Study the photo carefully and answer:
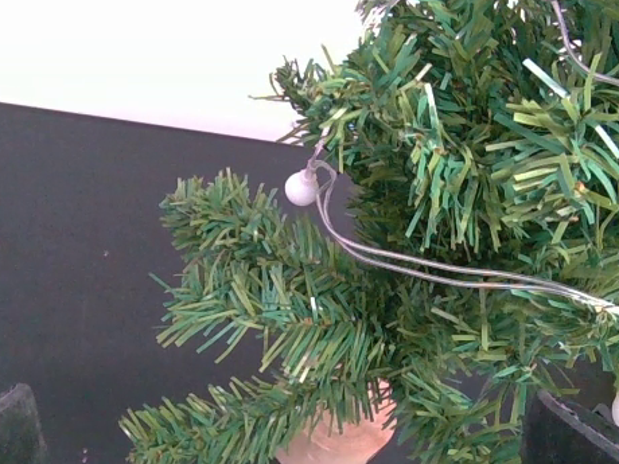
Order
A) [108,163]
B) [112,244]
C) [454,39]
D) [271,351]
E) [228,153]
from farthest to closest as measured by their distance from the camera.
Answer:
[228,153], [108,163], [112,244], [271,351], [454,39]

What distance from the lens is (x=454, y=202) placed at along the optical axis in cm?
15.7

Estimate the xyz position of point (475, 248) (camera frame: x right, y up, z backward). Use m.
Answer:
(0.051, -0.005, -0.165)

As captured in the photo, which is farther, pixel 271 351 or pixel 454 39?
pixel 271 351

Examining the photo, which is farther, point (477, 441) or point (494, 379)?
point (477, 441)

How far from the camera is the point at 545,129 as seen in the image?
5.79 inches

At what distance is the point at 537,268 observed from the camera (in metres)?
0.161

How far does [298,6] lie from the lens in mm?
558

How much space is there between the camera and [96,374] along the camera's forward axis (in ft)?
1.167

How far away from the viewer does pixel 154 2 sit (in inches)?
20.24

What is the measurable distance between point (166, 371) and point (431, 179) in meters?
0.290

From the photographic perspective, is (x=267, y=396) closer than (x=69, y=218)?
Yes

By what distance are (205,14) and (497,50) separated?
1.304 ft

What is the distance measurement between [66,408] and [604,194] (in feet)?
1.073

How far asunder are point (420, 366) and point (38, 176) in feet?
1.286

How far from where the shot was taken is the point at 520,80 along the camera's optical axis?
0.212 meters

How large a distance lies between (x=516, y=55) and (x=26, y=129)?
0.469 metres

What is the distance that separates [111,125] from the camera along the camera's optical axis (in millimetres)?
560

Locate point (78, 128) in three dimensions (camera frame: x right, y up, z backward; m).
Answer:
(-0.240, 0.108, -0.537)

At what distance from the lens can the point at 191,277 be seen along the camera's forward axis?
24.3cm

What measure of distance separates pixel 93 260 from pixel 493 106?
33.5 centimetres

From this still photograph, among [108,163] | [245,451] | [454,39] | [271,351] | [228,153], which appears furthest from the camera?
[228,153]

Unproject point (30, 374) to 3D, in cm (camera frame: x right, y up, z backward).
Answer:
(-18.7, -9.5, -34.0)
